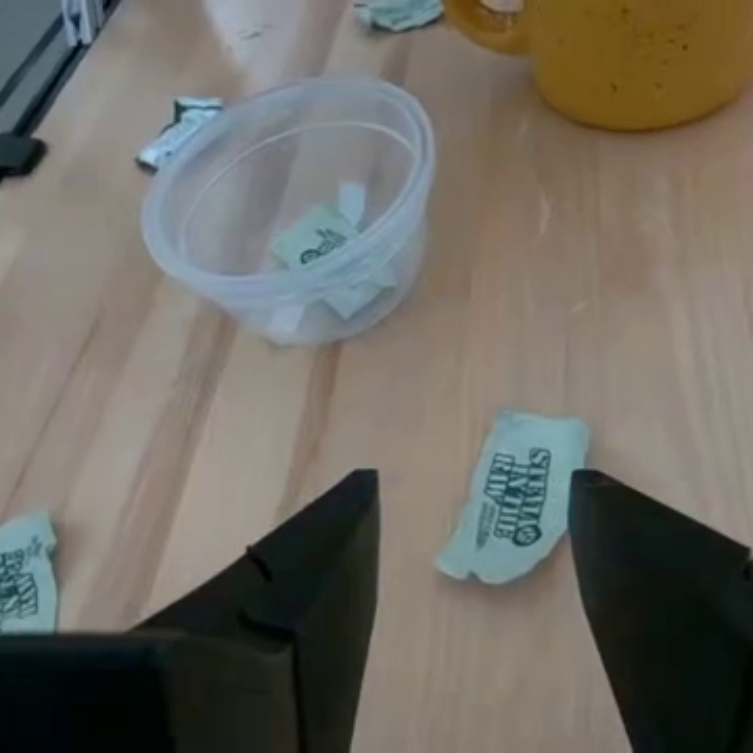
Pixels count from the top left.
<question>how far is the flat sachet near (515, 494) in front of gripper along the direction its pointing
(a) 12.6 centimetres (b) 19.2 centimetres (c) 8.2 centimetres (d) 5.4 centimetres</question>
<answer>(c) 8.2 centimetres</answer>
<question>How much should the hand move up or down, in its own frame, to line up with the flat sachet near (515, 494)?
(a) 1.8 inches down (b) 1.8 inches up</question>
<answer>(a) 1.8 inches down</answer>
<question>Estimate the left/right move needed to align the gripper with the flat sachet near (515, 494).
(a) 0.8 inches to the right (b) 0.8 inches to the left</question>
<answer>(a) 0.8 inches to the right</answer>
